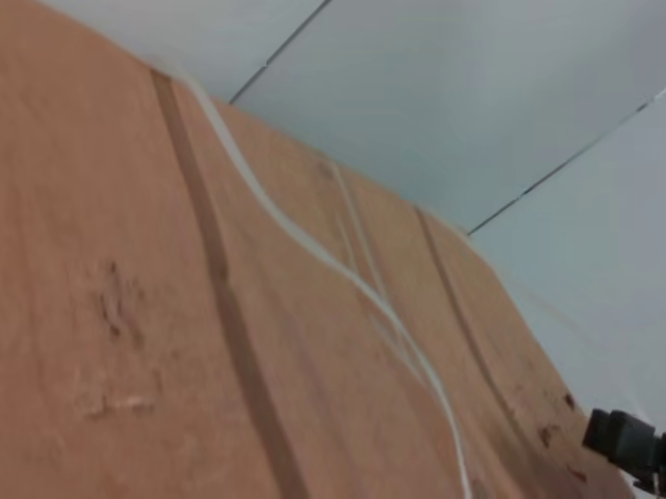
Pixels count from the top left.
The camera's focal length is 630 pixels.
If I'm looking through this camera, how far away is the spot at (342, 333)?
0.252 meters
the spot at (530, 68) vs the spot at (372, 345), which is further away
the spot at (530, 68)
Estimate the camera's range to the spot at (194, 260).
0.207 meters
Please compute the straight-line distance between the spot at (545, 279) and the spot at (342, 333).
0.561 meters
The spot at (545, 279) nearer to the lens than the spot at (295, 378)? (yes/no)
no
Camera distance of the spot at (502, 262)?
0.785 meters
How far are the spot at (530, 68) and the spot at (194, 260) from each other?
0.555 meters
